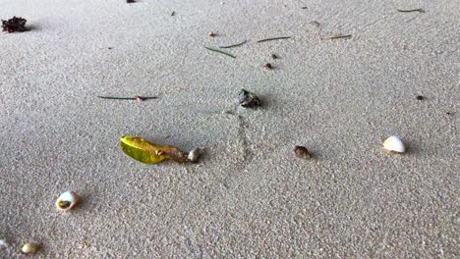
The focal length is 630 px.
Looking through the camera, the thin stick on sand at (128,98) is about 680 mm away.
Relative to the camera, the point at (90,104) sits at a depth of 674 mm.
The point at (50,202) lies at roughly 567 mm from the camera.
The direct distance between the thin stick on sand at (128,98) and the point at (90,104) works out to 40 mm.
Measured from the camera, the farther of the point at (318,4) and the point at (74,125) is the point at (318,4).
